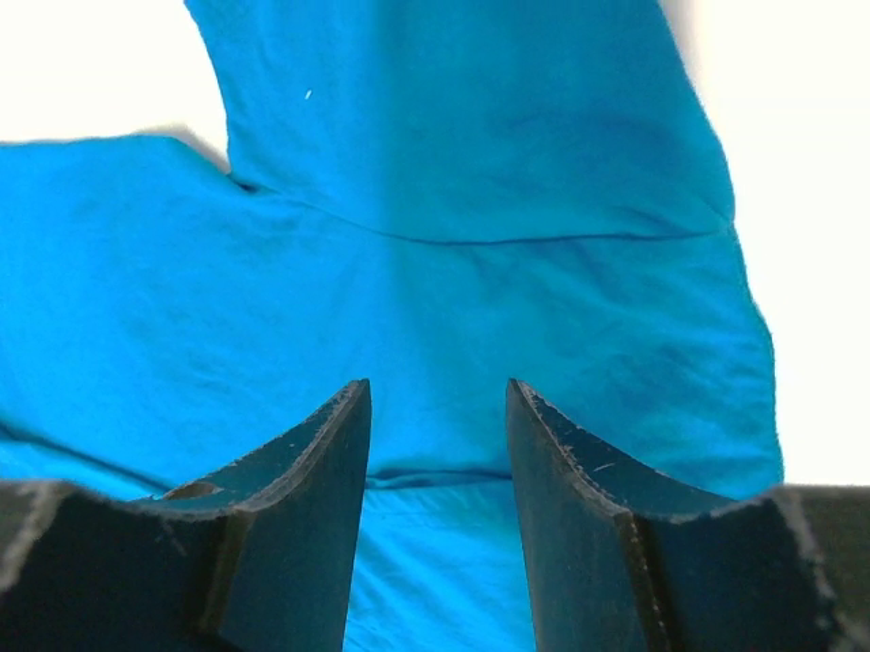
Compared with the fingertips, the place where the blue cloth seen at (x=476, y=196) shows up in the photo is higher.
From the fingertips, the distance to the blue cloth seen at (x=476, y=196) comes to 8 cm.
